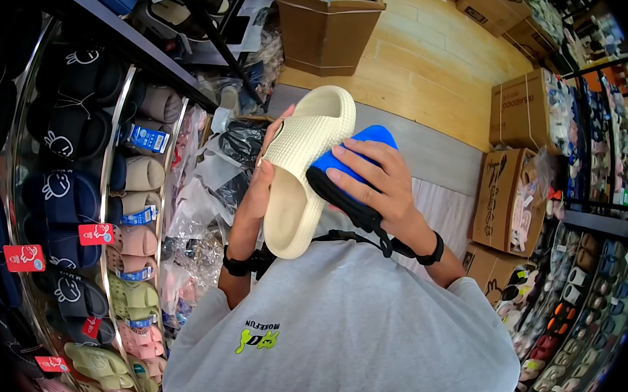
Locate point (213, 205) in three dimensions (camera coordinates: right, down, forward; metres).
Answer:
(-0.324, 0.032, 0.682)

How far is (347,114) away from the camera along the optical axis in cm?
26.1

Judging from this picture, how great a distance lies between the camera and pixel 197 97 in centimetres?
58.7

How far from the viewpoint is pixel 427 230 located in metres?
0.337

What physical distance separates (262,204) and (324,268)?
0.144 meters

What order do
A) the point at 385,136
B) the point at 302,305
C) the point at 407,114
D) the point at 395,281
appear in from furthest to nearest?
the point at 407,114 > the point at 395,281 > the point at 385,136 > the point at 302,305

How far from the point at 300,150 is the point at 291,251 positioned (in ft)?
0.441

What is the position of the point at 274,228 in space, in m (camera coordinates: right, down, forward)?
(-0.057, 0.047, 0.325)

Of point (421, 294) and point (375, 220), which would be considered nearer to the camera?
point (375, 220)

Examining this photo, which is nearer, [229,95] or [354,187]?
[354,187]

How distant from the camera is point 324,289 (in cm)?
29.0

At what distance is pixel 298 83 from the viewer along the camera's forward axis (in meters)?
1.455

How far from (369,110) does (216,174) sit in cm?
127.0

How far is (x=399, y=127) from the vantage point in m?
1.550

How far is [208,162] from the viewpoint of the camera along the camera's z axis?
2.102 feet

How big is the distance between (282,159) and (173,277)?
2.545 ft

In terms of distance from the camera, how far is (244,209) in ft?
1.083

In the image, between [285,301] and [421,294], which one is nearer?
[285,301]

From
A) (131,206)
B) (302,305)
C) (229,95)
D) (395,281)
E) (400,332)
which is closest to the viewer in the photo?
(400,332)

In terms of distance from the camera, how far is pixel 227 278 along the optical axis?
384 millimetres

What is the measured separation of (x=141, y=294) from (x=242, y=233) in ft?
1.879

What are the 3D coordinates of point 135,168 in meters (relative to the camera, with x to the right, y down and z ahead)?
(-0.505, -0.073, 0.494)

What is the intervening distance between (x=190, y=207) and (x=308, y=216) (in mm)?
620
